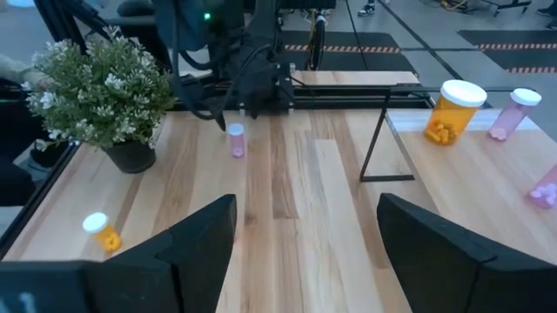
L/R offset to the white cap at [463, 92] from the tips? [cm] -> Right by 18.8 cm.
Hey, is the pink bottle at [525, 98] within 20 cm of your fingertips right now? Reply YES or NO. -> NO.
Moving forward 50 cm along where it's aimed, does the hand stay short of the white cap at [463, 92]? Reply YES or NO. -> NO.
